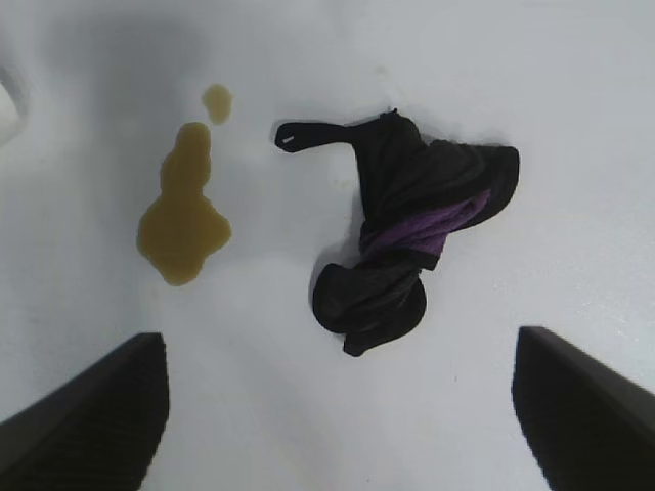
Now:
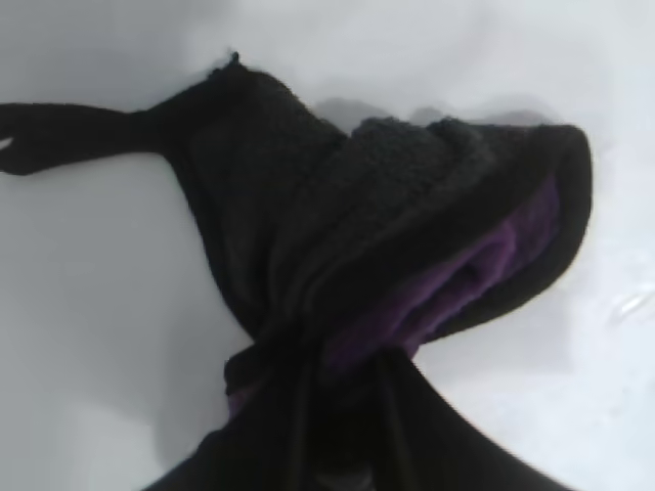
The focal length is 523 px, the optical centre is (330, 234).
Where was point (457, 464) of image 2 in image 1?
on the gripper
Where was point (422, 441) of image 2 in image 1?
on the gripper
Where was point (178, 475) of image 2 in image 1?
on the gripper
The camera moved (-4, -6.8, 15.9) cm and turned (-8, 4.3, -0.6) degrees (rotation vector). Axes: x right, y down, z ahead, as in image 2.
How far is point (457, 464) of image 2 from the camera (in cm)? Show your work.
Same point in image 1: it moves with the camera, so can't triangulate
Estimated depth: about 6.8 cm
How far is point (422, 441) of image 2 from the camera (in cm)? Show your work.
Same point in image 1: it moves with the camera, so can't triangulate
Estimated depth: about 7.5 cm
